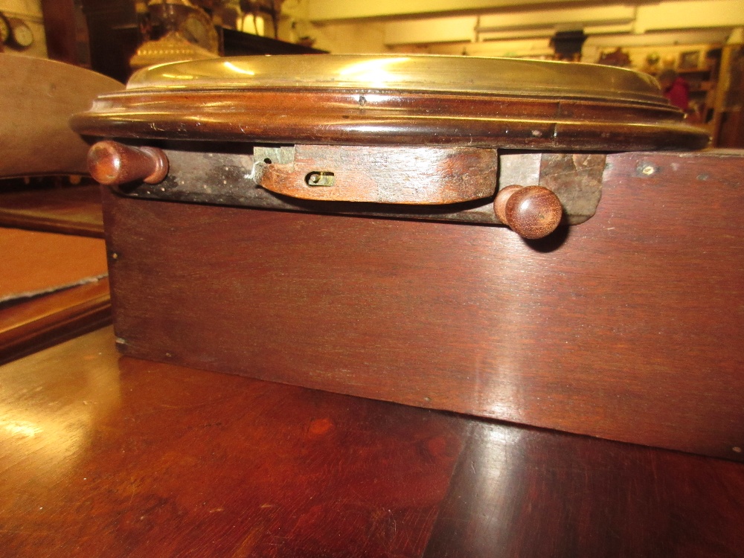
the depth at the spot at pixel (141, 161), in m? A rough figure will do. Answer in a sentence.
The spot at pixel (141, 161) is at a depth of 0.37 metres.
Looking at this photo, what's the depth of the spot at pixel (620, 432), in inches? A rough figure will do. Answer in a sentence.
The camera sees the spot at pixel (620, 432) at a depth of 14 inches.
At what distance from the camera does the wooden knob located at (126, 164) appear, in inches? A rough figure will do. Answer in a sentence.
Along the camera's viewing axis, the wooden knob located at (126, 164) is 14 inches out.
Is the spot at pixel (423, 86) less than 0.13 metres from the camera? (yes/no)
no
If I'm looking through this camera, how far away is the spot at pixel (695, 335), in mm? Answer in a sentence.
From the lens, the spot at pixel (695, 335) is about 335 millimetres away.
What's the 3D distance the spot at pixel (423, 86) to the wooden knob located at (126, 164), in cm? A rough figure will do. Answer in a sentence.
As the crow flies, the spot at pixel (423, 86) to the wooden knob located at (126, 164) is 18 centimetres.
